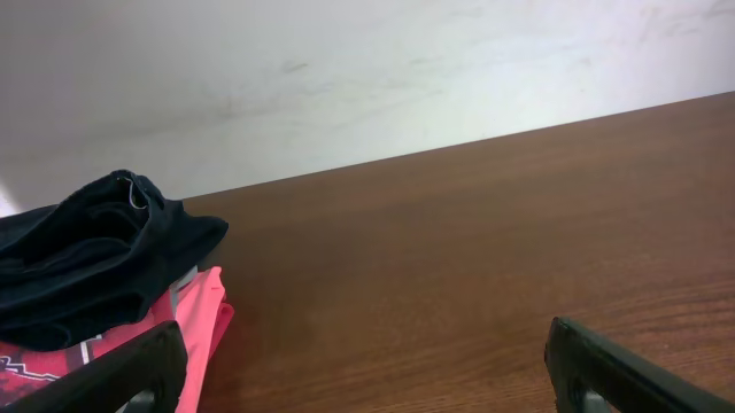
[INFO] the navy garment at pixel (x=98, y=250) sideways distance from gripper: 161 mm left
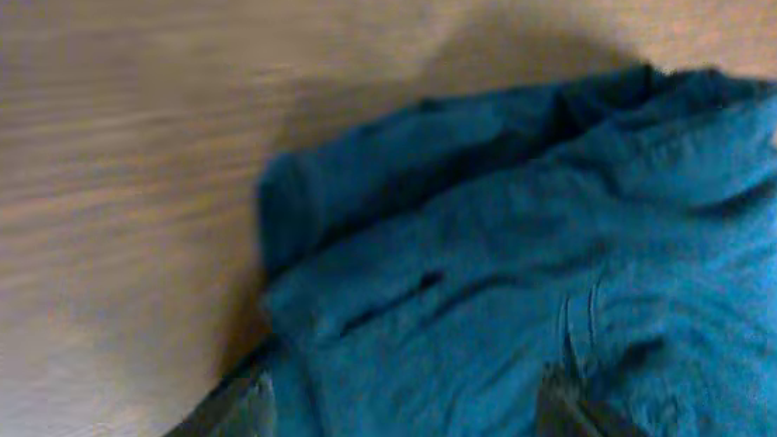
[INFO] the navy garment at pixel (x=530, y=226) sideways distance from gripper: 53 mm right
